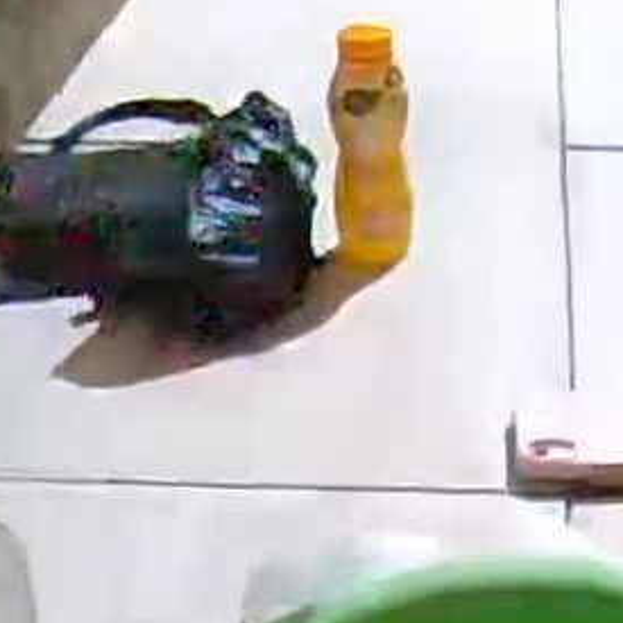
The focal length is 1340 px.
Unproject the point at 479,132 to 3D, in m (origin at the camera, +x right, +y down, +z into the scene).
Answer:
(0.154, -0.163, 1.219)

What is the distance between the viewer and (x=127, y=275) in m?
0.95

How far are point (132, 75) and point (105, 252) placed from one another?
0.45 metres

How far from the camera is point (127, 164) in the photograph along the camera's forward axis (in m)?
0.97

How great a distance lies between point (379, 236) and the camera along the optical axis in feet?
3.15

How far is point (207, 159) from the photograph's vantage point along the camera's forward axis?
38.27 inches

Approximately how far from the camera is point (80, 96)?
132.1 cm

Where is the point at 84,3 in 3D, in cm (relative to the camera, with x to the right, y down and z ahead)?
(-36.2, -49.6, 222.0)

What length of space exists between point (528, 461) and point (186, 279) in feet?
1.02

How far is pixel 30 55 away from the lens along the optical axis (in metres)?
2.10

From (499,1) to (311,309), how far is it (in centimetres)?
67.5

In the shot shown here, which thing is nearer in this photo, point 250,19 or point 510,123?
point 510,123

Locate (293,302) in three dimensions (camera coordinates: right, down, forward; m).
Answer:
(-0.012, -0.006, 0.962)

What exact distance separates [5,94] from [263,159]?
3.855 ft

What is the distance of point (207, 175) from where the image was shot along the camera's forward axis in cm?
97.0

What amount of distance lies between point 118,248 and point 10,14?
3.877 ft

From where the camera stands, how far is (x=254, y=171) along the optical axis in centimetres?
97.2

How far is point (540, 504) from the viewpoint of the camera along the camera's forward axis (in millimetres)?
758

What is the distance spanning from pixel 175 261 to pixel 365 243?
0.14 meters

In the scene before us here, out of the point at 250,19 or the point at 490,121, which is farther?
the point at 250,19
